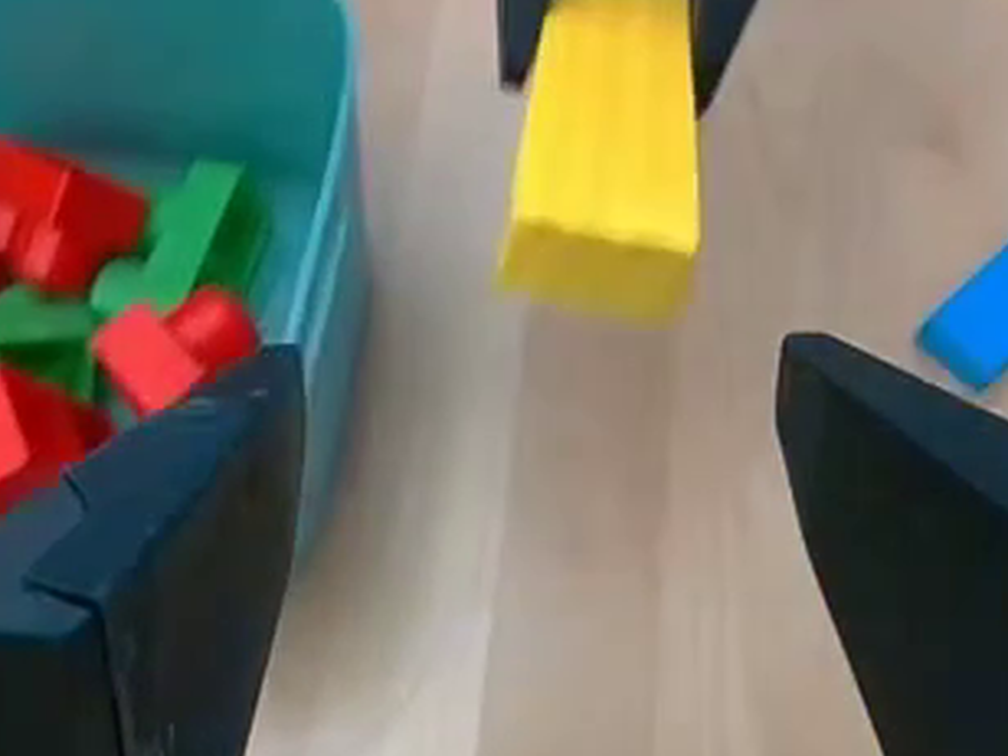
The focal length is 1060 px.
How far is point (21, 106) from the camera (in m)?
0.36
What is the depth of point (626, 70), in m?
0.15
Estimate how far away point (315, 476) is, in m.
0.29
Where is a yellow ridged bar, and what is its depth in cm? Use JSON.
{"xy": [603, 234], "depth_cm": 12.7}
